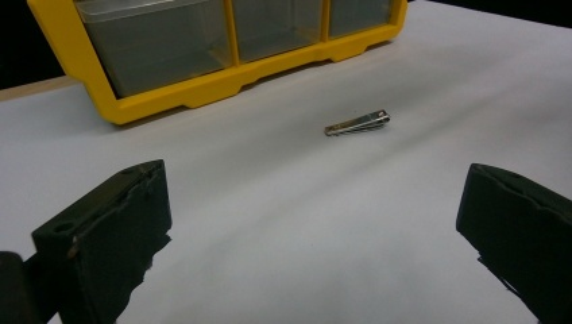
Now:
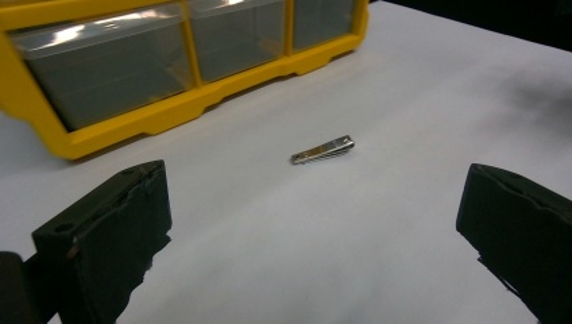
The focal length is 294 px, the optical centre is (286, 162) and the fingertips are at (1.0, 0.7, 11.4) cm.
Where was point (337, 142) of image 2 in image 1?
[372, 116]
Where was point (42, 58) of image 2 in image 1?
[100, 23]
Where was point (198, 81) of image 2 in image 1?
[237, 60]
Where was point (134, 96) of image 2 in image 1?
[177, 70]
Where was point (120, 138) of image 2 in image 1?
[163, 108]
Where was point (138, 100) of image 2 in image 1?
[180, 75]
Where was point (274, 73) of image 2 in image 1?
[310, 57]
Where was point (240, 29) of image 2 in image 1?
[278, 18]
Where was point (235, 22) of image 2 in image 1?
[274, 11]
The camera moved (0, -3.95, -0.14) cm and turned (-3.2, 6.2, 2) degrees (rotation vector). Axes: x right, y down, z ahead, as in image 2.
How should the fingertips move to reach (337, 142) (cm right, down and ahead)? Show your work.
Same point in image 1: (372, 116)
Lens distortion: small
Without the rotation = (372, 116) rotated by (3.2, -6.2, -2) degrees = (337, 98)
Disparity in y = 98 − 142 = -44 px
Pixels from centre = 98 − 162 = -64 px
Depth = (focal length × move down − pixels from centre × move ahead) / disparity = (294 × (-3.95) − (-64) × (-0.14)) / (-44) = (-1161.3 − 8.96) / (-44) = -1170.26 / (-44) = 26.6 cm
Right of the camera = (x − centre x) × depth / focal length = (337 − 286) × 26.6 / 294 = 4.6 cm
Down from the camera = (y − centre y) × depth / focal length = (142 − 162) × 26.6 / 294 = -1.8 cm
Offset = (right, down, depth) − fingertips = (4.6, -1.8, 26.6) − (1.0, 0.7, 11.4) = (3.6, -2.5, 15.2) cm
Would closing now pinch that exact spot? no
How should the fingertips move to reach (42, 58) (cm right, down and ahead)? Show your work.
Same point in image 1: (100, 23)
Lens distortion: small
Without the rotation = (100, 23) rotated by (3.2, -6.2, -2) degrees = (40, -2)
Disparity in y = -2 − 58 = -60 px
Pixels from centre = -2 − 162 = -164 px
Depth = (focal length × move down − pixels from centre × move ahead) / disparity = (294 × (-3.95) − (-164) × (-0.14)) / (-60) = (-1161.3 − 22.96) / (-60) = -1184.26 / (-60) = 19.7 cm
Right of the camera ≈ -16.5 cm
Down from the camera ≈ -7.0 cm
Offset = (right, down, depth) − fingertips = (-16.5, -7.0, 19.7) − (1.0, 0.7, 11.4) = (-17.5, -7.7, 8.3) cm
Would closing now pinch that exact spot? no
